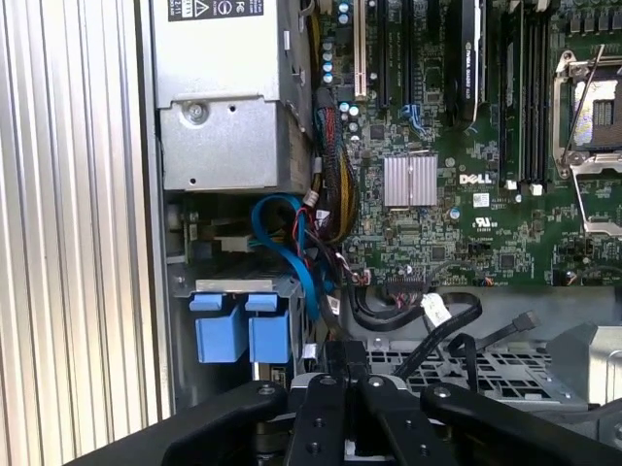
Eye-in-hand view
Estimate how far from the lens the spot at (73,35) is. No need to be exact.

about 38 cm

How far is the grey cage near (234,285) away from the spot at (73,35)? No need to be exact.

about 34 cm

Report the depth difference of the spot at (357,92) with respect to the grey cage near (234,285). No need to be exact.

about 10 cm

